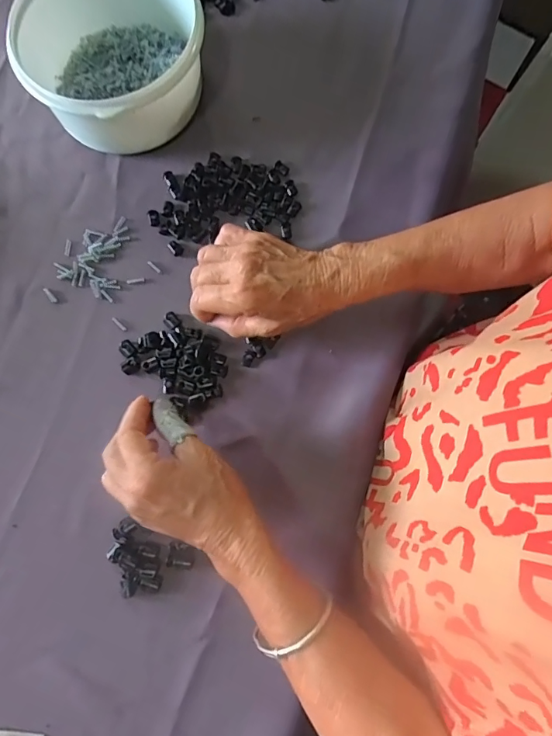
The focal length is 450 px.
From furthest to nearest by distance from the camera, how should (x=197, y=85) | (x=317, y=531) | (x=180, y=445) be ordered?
1. (x=197, y=85)
2. (x=317, y=531)
3. (x=180, y=445)

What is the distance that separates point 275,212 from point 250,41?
7.37 inches

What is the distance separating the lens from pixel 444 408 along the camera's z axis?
0.965ft

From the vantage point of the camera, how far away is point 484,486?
9.66 inches

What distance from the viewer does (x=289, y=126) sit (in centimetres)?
43.8

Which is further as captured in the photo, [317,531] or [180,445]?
[317,531]

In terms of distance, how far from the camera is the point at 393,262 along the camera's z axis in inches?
13.11

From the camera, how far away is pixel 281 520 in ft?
1.175

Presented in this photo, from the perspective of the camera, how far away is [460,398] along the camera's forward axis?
277 millimetres

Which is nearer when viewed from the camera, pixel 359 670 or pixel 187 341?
pixel 359 670

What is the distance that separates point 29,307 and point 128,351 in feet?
0.333

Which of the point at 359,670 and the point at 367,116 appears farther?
the point at 367,116

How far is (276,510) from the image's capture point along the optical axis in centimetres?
36.1

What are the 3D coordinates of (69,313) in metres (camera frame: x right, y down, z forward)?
(-0.186, -0.049, 0.398)

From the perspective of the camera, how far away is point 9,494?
0.365 metres

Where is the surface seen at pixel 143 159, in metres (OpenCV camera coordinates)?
(-0.126, -0.197, 0.425)

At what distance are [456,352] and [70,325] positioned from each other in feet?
1.039

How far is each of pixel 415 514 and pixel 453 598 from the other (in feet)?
0.233

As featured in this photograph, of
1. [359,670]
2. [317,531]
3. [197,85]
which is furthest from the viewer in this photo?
[197,85]

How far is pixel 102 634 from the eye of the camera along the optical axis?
1.121 feet

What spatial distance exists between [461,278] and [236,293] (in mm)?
172

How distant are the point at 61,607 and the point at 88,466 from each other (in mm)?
109

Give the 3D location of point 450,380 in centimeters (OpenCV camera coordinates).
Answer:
(11.1, 0.8, 29.3)
